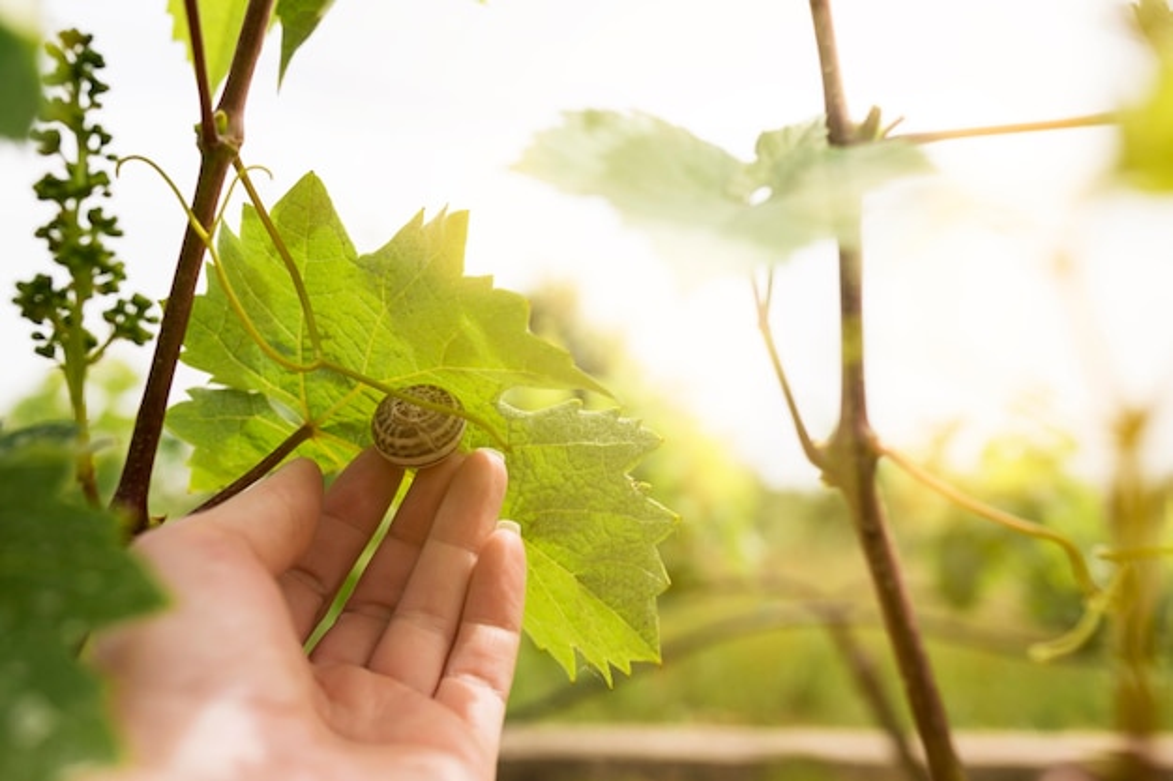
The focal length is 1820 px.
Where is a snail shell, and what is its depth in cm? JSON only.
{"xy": [416, 427], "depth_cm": 55.2}
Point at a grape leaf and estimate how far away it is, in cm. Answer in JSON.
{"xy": [416, 347], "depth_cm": 54.3}
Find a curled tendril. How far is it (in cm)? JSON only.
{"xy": [298, 287], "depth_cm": 53.0}
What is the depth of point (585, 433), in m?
0.552
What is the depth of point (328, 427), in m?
0.582
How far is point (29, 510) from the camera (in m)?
0.408
